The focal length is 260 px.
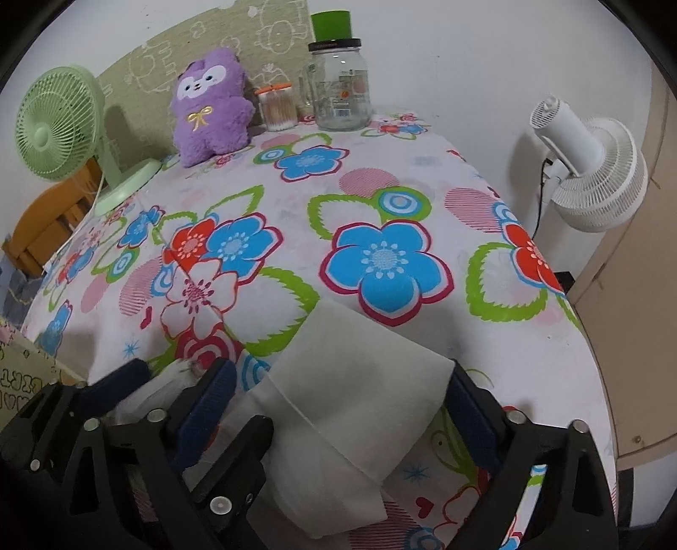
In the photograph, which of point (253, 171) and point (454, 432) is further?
point (253, 171)

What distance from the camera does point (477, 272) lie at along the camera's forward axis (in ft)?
0.494

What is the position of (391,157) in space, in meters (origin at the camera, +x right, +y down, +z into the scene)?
(0.060, -0.146, 0.257)

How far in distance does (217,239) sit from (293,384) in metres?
0.146

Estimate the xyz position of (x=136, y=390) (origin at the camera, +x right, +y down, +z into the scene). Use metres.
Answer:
(-0.114, 0.057, 0.108)

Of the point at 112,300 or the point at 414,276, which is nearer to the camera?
the point at 414,276

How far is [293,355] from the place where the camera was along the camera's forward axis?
12.8cm

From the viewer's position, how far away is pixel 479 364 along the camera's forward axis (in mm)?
115

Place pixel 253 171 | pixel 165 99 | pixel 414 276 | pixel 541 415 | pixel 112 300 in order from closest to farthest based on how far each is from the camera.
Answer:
pixel 541 415 → pixel 414 276 → pixel 112 300 → pixel 253 171 → pixel 165 99

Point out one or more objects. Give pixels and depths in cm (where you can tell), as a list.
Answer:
- green fan (55, 127)
- cotton-swab jar (277, 108): 34.2 cm
- folded white cloth (351, 381): 11.2 cm
- purple plush toy (210, 106): 28.7 cm
- white fan (593, 169)

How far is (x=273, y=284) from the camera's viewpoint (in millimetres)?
163

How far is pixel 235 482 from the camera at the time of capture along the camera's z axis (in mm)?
66

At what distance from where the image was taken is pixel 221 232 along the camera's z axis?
0.207m

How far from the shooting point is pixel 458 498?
78 mm

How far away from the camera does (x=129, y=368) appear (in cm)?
11.0

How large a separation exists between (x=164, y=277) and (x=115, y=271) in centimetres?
9.7

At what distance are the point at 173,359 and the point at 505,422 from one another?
0.173 m

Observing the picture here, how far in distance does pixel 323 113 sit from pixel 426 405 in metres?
0.377
